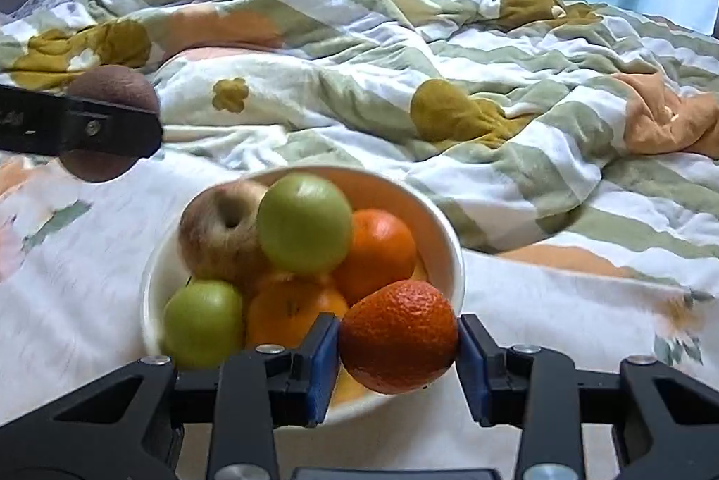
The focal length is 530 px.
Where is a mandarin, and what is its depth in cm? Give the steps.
Location: (400, 333)
Opposite edges: (343, 366), (453, 311)
Span in pixels = √((453 - 343)² + (366 - 311)²) = 123 px
Actual span ≈ 3.1 cm
Depth = focal length × actual span / span in pixels = 530 × 3.1 / 123 = 13.4 cm
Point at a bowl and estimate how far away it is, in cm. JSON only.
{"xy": [439, 249], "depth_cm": 31.8}
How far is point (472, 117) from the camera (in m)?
0.700
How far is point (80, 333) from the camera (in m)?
0.303
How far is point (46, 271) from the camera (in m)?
0.342
